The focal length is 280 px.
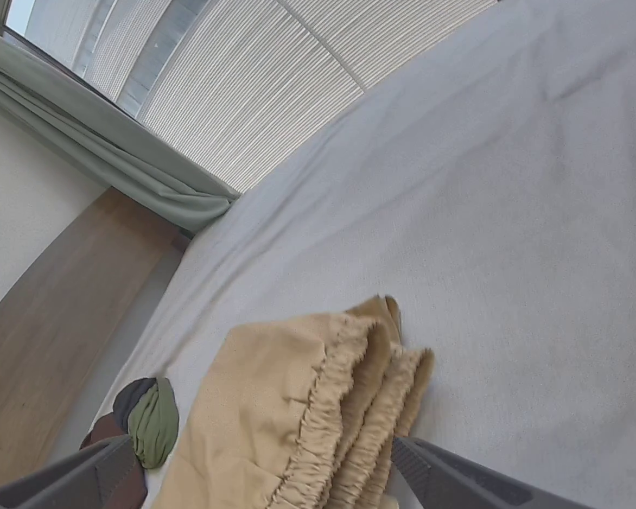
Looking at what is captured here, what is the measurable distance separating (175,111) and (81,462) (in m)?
1.251

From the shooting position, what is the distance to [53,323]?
0.647m

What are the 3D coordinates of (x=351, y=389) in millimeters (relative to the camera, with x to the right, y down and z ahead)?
(19, 69, 137)

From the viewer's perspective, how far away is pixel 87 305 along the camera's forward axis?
2.519 feet

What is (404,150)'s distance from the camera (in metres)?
0.403

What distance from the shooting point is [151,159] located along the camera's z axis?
1.000 m

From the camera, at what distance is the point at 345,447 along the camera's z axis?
119 mm

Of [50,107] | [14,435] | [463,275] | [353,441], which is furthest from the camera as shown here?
[50,107]

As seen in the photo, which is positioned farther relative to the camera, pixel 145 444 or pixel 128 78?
pixel 128 78

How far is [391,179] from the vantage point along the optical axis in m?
0.371

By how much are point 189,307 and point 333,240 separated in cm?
42.0

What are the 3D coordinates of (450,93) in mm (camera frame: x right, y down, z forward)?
(220, -261, 423)

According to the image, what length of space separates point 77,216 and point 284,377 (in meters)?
1.233

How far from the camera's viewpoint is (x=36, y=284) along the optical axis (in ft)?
2.152

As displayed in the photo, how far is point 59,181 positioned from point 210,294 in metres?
1.047

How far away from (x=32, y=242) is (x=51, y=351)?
444 mm

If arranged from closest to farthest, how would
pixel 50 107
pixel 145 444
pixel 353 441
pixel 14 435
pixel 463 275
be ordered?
1. pixel 353 441
2. pixel 463 275
3. pixel 145 444
4. pixel 14 435
5. pixel 50 107

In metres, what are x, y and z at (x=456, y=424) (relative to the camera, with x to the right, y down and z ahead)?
(0.082, 0.091, 0.136)

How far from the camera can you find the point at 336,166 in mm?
551

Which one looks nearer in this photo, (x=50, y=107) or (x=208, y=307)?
(x=208, y=307)

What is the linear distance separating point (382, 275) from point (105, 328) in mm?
975

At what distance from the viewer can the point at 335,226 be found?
39.1cm

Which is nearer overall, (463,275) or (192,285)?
(463,275)
